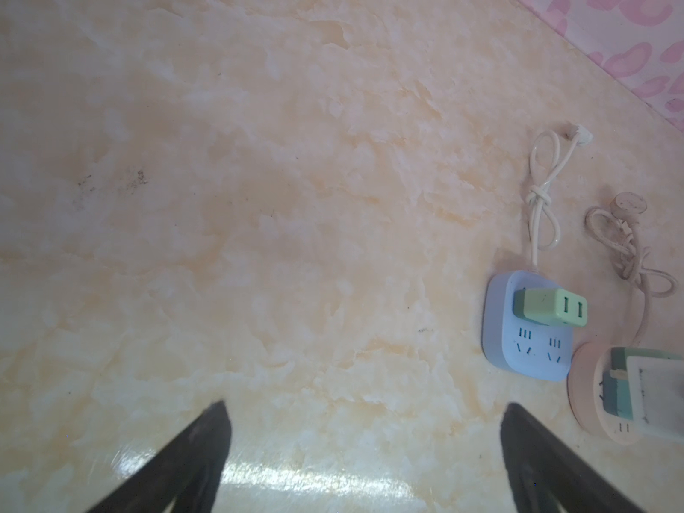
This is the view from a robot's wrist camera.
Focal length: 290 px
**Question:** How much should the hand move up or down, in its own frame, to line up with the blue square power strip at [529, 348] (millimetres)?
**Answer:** 118 millimetres down

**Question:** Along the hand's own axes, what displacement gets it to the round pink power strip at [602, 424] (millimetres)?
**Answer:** 263 millimetres to the right / 203 millimetres down / 136 millimetres forward

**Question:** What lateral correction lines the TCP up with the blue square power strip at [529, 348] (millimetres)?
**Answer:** 169 millimetres to the right

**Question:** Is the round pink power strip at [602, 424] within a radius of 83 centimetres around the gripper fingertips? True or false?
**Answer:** True

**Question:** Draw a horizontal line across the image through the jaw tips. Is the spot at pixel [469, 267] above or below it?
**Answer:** Above

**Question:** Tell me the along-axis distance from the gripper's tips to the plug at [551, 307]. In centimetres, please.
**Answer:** ~14.1 centimetres

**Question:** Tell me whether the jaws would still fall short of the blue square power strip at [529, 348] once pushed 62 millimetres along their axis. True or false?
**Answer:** True

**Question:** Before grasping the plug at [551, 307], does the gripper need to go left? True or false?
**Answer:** False

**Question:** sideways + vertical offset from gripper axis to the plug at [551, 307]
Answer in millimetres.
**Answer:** 167 millimetres to the right / 61 millimetres down

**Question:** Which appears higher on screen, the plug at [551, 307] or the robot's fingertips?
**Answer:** The plug at [551, 307]

